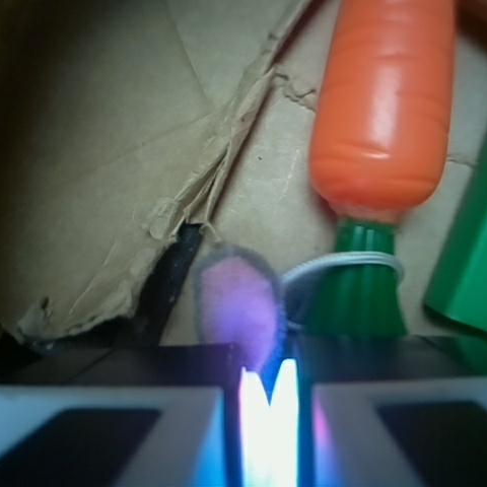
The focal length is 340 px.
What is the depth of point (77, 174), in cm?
9.6
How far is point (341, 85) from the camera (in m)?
0.071
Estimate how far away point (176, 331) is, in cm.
9.2
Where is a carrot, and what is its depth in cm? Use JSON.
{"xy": [378, 146], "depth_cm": 6.5}
